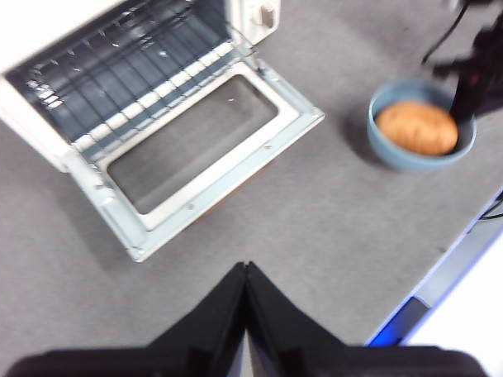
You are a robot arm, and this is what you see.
> Which way is the bowl @ (388, 150) from the gripper, left or right?
right
> Along the approach direction, how far is the bowl @ (388, 150) past the fingertips in cm? Round it. Say it as you would aloud.
thirty-four centimetres
